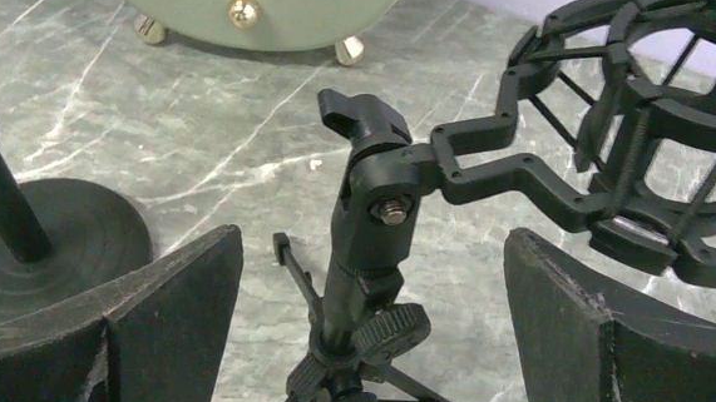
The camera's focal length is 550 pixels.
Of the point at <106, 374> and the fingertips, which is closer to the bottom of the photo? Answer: The point at <106, 374>
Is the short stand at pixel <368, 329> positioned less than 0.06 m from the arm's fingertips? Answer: Yes
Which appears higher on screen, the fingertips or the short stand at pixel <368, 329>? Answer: The fingertips
